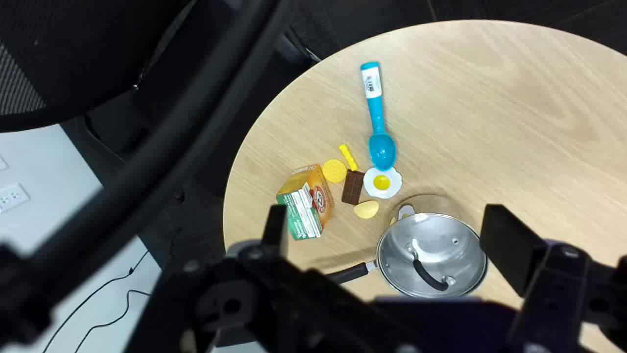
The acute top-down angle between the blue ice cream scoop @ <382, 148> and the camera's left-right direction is 81°.
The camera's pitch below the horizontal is 62°.
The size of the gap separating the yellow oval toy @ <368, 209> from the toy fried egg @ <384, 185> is 1.3 centimetres.
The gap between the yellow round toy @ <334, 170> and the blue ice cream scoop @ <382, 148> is 5.9 centimetres.
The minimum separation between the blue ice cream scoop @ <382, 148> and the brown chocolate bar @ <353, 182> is 4.1 centimetres.
